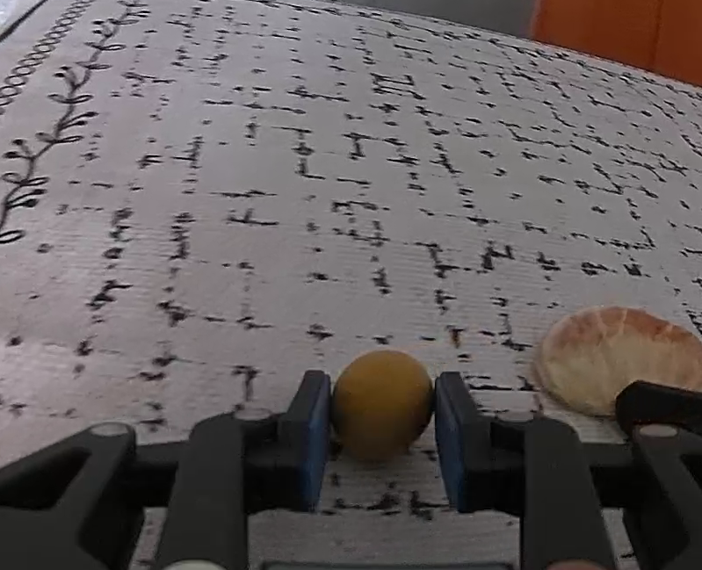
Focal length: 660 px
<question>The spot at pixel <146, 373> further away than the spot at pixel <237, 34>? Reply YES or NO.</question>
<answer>NO</answer>
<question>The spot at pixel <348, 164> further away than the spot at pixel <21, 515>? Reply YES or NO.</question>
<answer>YES</answer>
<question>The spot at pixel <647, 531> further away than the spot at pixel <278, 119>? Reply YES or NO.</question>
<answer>NO</answer>
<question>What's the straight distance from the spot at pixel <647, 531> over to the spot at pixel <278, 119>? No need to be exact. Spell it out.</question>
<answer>two hundred forty-six millimetres</answer>
